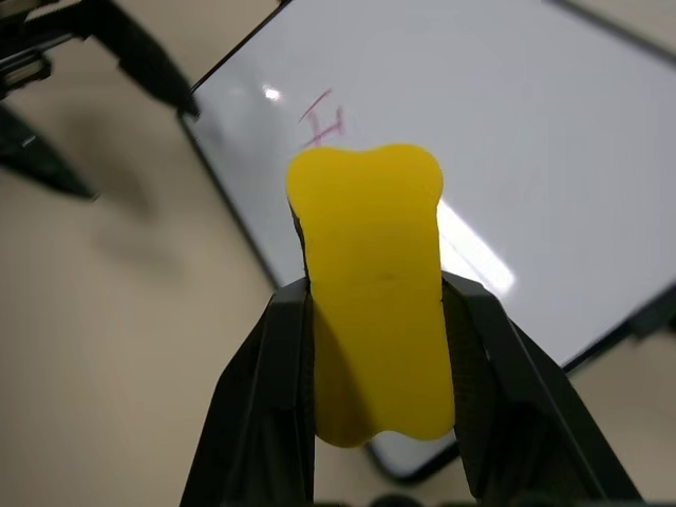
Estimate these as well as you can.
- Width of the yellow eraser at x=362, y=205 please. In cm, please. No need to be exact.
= 3
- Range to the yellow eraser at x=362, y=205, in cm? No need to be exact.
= 9
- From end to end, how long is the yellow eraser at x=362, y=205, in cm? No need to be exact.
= 6
